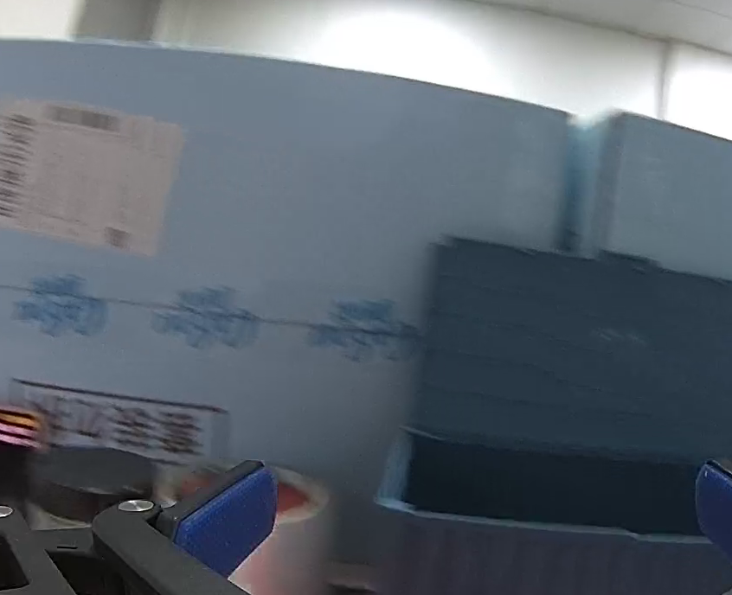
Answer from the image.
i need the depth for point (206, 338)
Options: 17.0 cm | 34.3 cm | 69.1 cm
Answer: 34.3 cm
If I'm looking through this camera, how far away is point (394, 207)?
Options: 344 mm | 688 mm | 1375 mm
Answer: 344 mm
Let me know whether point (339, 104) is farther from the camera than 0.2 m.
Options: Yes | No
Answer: Yes
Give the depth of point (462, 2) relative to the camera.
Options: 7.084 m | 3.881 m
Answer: 3.881 m
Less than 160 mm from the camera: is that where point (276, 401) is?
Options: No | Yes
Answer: No
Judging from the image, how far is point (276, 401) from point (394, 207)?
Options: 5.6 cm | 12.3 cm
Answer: 12.3 cm
